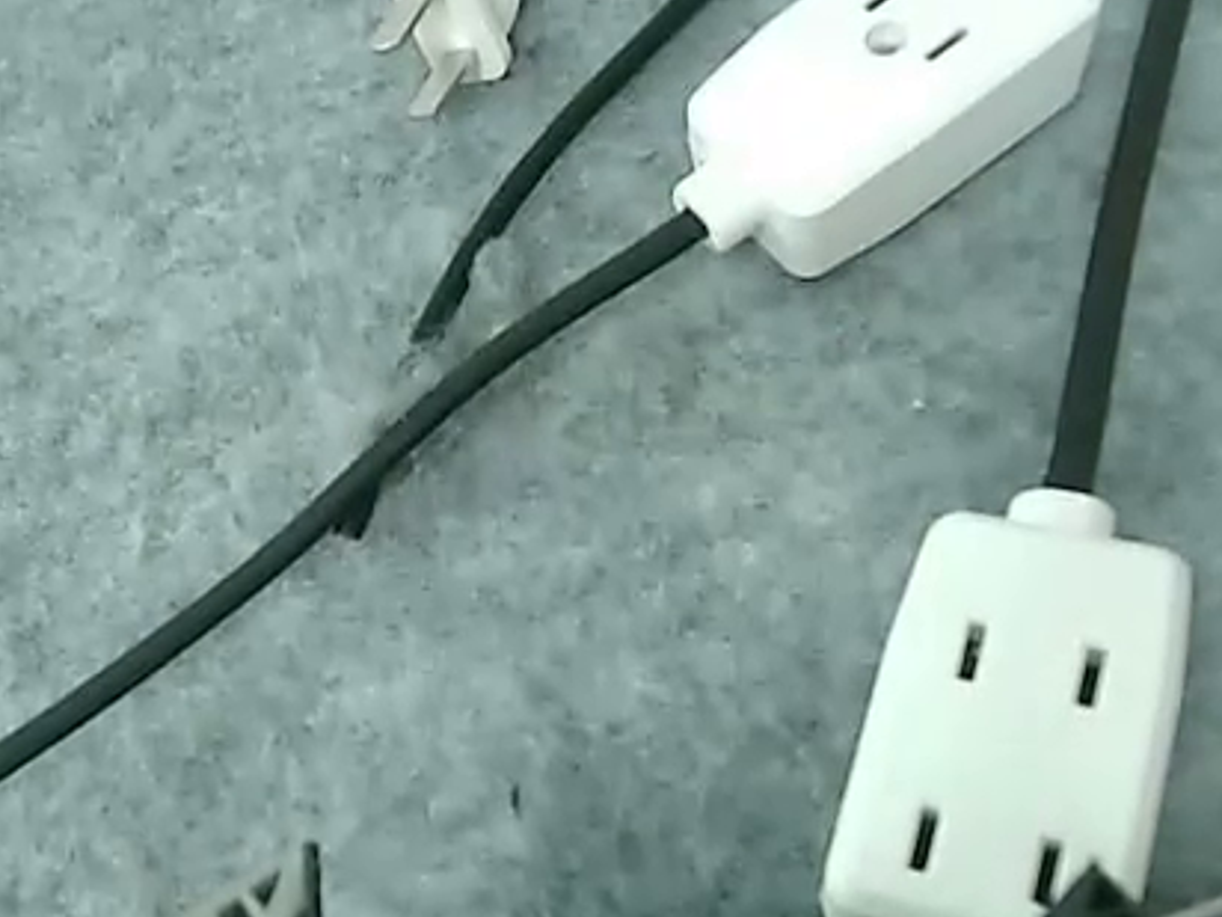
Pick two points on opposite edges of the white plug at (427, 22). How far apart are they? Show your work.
Actual size ≈ 2.0 cm
Edge pixels: (383, 18), (507, 32)
Size in the image = √((507 − 383)² + (32 − 18)²) = 125 px
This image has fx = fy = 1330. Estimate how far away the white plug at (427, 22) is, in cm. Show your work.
Distance = focal length × actual size / size in the image = 1330 × 2.0 / 125 = 21.3 cm
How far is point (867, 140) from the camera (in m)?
0.175
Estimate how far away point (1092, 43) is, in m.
0.194
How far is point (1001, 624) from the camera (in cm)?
14.6
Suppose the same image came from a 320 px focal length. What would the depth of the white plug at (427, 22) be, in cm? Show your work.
Distance = focal length × actual size / size in the image = 320 × 2.0 / 125 = 5.1 cm
